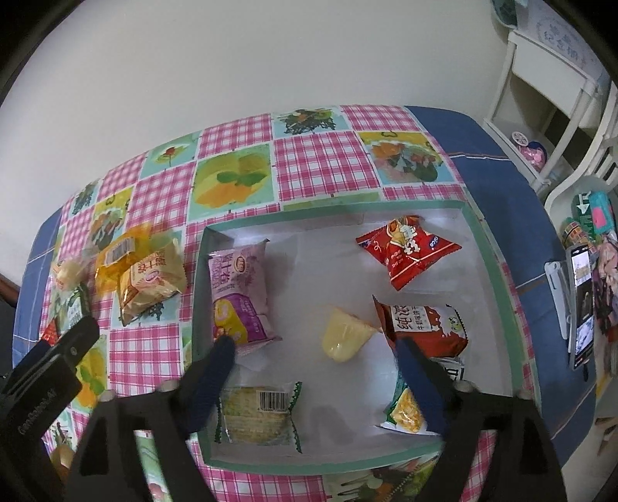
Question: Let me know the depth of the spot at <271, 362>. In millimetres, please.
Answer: The depth is 194 millimetres.

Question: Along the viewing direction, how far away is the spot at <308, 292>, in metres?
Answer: The spot at <308, 292> sits about 0.218 metres away.

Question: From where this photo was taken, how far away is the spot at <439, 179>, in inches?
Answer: About 10.7 inches.

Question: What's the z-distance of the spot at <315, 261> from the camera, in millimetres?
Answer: The camera is 230 millimetres from the spot at <315, 261>.

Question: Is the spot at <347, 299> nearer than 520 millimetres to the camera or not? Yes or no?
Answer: Yes.

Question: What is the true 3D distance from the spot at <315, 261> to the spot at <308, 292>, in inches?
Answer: They're about 1.3 inches apart.

